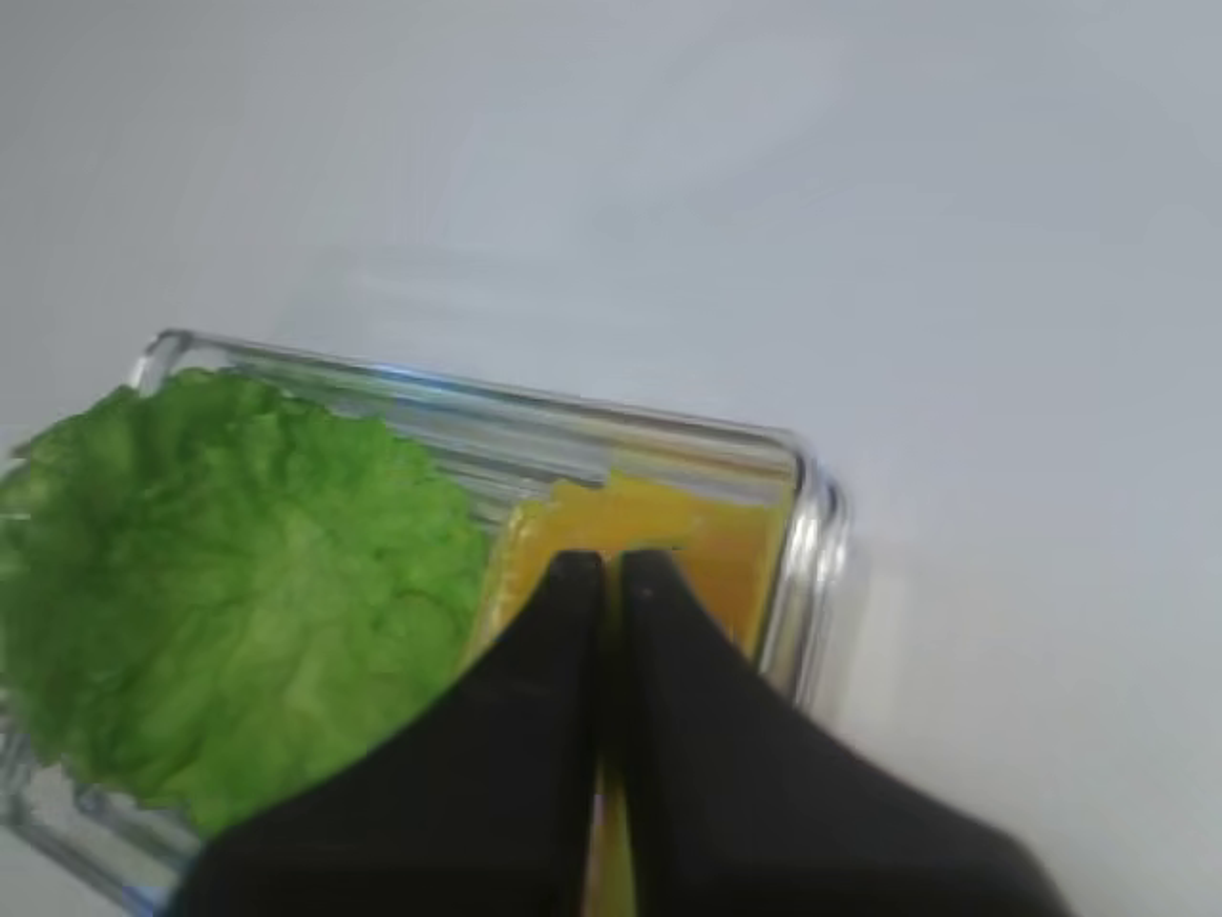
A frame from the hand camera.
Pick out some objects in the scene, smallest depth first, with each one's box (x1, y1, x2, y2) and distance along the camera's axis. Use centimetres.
- clear glass tray: [0, 331, 848, 915], 24.7 cm
- green lettuce leaf: [0, 371, 487, 833], 26.5 cm

